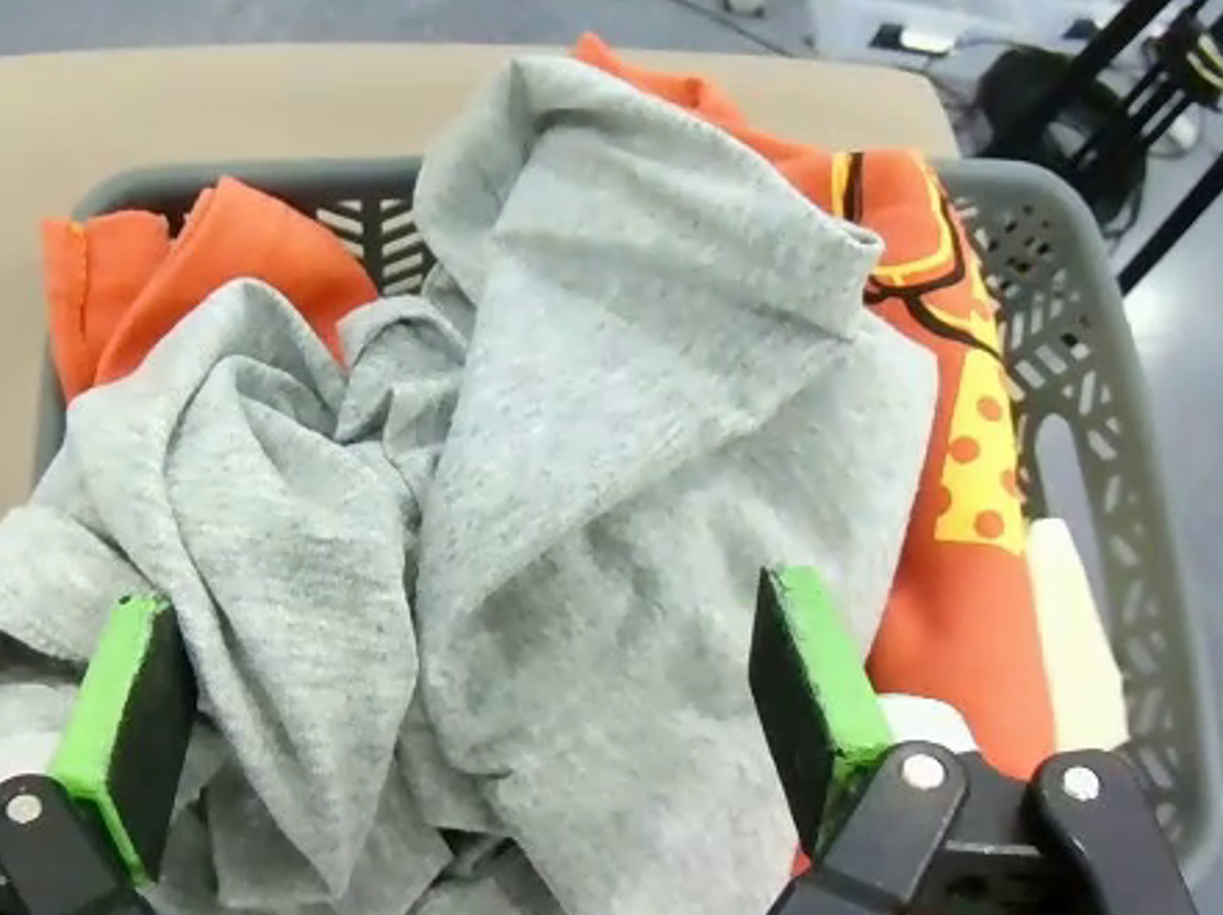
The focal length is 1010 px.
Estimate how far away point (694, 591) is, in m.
0.158
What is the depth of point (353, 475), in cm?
15.1
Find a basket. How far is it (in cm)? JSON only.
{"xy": [1069, 342], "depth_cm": 28.9}
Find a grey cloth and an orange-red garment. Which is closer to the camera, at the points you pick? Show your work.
Grey cloth: pixel (458, 564), depth ≈ 14.8 cm
Orange-red garment: pixel (117, 281), depth ≈ 23.4 cm
Depths: 14.8 < 23.4
Closer: grey cloth
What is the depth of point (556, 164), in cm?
20.5
